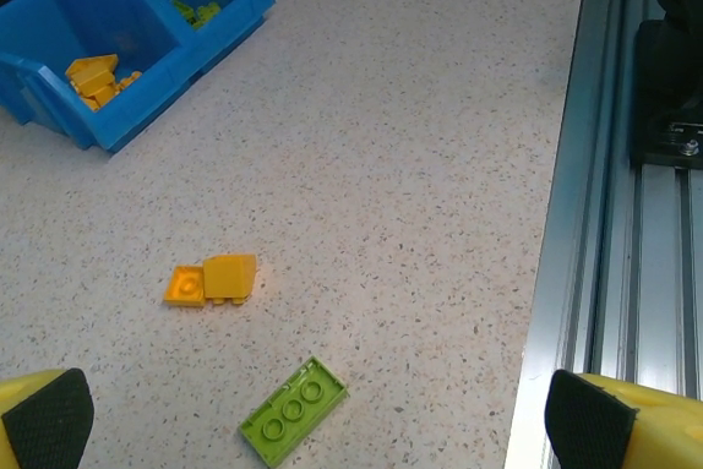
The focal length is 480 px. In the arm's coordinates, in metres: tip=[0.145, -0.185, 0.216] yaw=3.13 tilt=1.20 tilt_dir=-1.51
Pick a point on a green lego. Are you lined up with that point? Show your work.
Green lego: pixel (274, 430)
Going straight down, the gripper lands: below the image
Error right in the image ≈ -0.066 m
Error up in the image ≈ 0.060 m
Image right, in the arm's axes = (cos(yaw), sin(yaw)) = (cos(3.13), sin(3.13)) = (-1.000, 0.012)
Image up, in the arm's axes = (-sin(yaw), cos(yaw)) = (-0.012, -1.000)
Move = error right × image right + error up × image up = -0.066 × (-1.000, 0.012) + 0.060 × (-0.012, -1.000) = (0.065, -0.061) m
Target = tip + move = (0.145, -0.185) + (0.065, -0.061) = (0.210, -0.246) m
Length of the move = √(0.065² + (-0.061)²) = 0.089 m
Lined up (within 0.02 m)? 0.089 ≥ 0.02, so no
